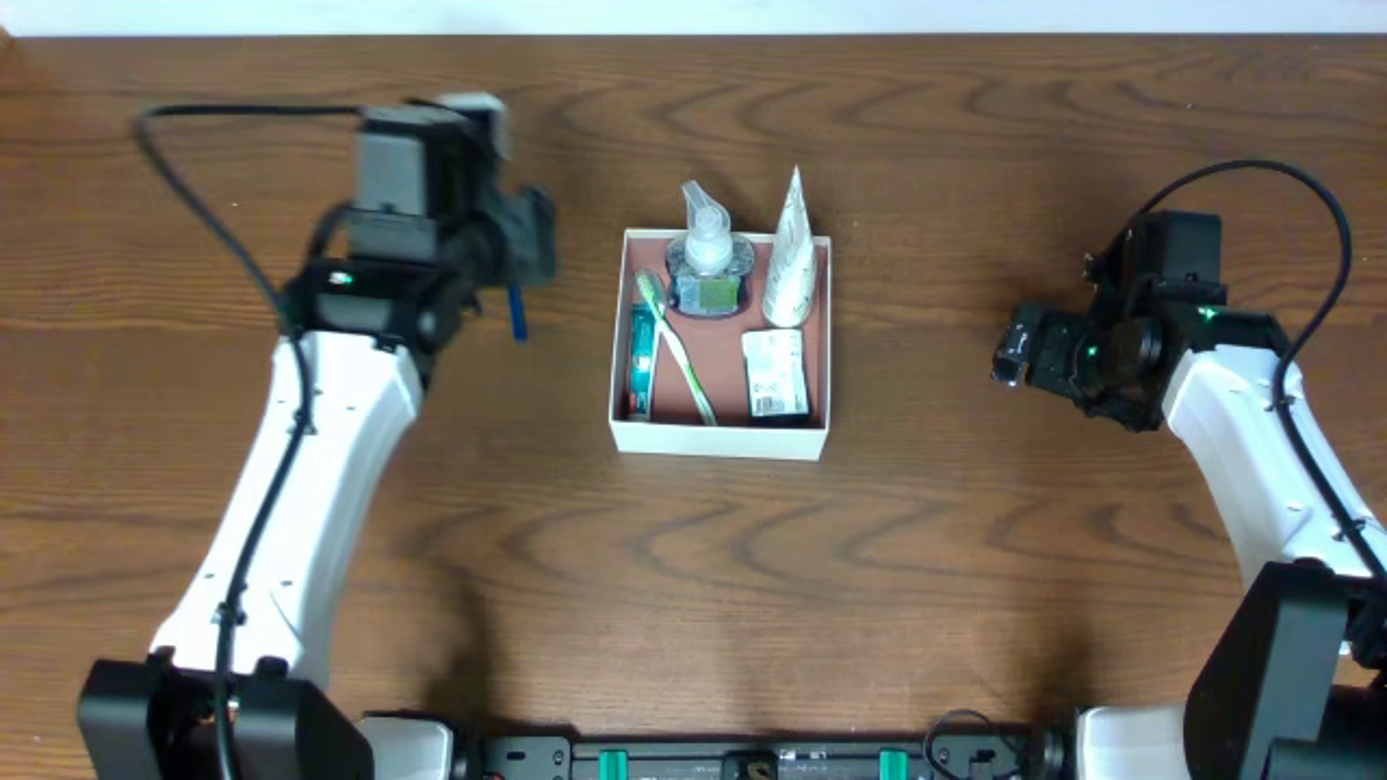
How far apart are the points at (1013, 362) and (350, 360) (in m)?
0.526
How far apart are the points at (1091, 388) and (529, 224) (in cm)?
43.6
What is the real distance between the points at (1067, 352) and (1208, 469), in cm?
23.3
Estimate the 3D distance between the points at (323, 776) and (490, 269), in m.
0.343
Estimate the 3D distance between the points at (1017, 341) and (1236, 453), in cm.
28.1
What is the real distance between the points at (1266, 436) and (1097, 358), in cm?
22.1
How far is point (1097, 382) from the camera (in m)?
0.736
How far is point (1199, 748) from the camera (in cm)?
48.3
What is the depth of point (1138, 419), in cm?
78.0
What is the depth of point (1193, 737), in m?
0.491
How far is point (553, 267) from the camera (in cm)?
71.0
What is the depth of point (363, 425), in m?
0.484
